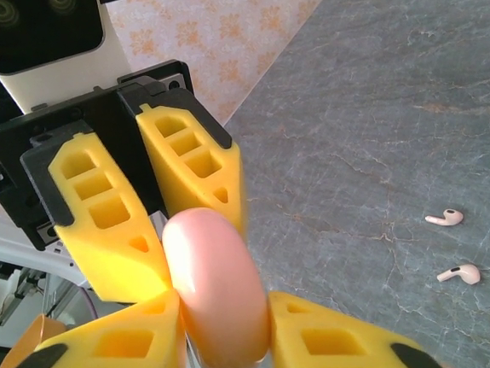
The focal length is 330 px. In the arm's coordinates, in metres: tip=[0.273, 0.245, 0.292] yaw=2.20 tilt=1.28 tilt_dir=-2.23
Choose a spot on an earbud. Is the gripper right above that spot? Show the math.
Earbud: pixel (469, 273)
Spot straight below the gripper: (228, 307)
Error right in the image ≈ 0.030 m
Error up in the image ≈ 0.090 m
Image right, in the arm's axes = (cos(yaw), sin(yaw)) = (cos(2.20), sin(2.20)) = (-0.589, 0.808)
Image up, in the arm's axes = (-sin(yaw), cos(yaw)) = (-0.808, -0.589)
Move = error right × image right + error up × image up = 0.030 × (-0.589, 0.808) + 0.090 × (-0.808, -0.589) = (-0.090, -0.029) m
Target = tip + move = (0.273, 0.245) + (-0.090, -0.029) = (0.183, 0.216) m
Distance to move = √((-0.090)² + (-0.029)²) = 0.095 m
Lined up (within 0.02 m)? 0.095 ≥ 0.02, so no
